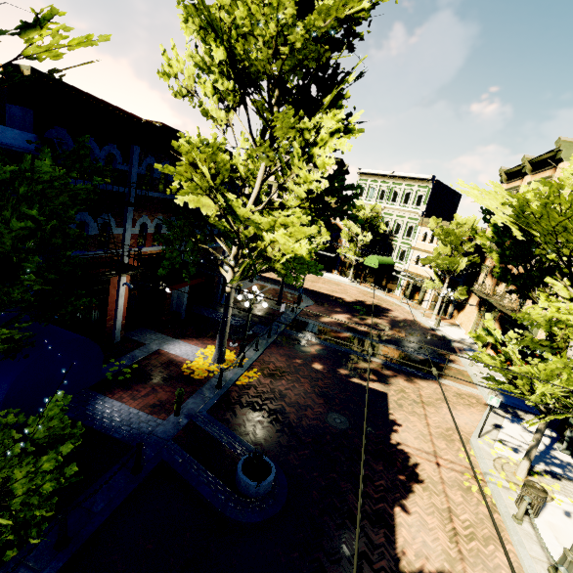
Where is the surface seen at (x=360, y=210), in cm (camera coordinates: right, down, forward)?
(862, -882, 3607)

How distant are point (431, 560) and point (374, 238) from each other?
1340 inches

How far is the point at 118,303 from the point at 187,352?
3652 mm

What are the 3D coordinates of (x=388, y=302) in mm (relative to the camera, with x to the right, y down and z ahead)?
(11365, 1774, 34460)

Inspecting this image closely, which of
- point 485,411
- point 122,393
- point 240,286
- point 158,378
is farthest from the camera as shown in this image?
point 240,286

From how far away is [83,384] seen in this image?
6.54m

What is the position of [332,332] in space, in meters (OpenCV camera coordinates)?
(3.24, 3.20, 21.58)

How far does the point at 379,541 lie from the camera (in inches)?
315

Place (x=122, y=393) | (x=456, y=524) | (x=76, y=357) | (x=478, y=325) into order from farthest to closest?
(x=478, y=325) > (x=122, y=393) > (x=456, y=524) > (x=76, y=357)

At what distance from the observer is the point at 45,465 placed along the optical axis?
420cm

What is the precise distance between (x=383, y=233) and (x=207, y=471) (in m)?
36.5

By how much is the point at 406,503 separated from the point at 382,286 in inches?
1347

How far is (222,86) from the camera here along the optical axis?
9572 millimetres

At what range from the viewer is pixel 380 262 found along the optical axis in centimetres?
3619

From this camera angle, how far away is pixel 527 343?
9.64 m

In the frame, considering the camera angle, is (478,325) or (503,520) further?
(478,325)

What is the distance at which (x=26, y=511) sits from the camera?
3919 millimetres

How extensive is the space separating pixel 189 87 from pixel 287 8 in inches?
230

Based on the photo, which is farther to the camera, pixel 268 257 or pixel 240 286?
pixel 240 286

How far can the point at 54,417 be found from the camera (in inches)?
201

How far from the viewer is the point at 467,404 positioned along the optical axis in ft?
52.2

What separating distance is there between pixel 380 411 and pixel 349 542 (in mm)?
6432

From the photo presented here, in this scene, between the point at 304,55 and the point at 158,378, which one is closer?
the point at 304,55
